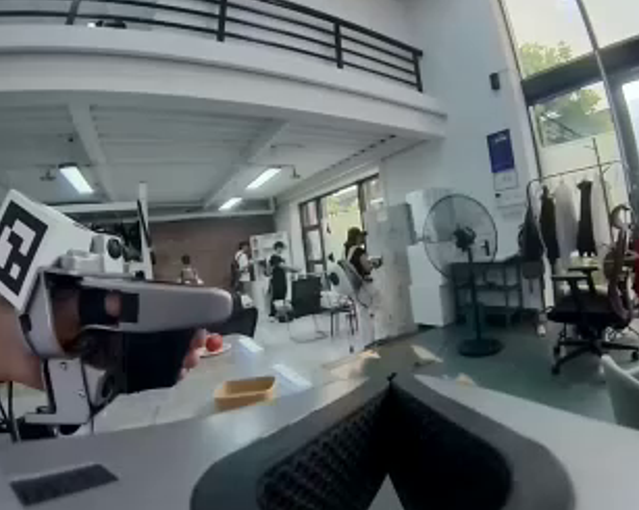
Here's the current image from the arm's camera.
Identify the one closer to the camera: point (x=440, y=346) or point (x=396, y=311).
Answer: Point (x=440, y=346)
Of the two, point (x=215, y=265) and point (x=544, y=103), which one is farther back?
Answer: Point (x=215, y=265)
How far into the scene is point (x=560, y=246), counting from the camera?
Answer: Around 237 cm
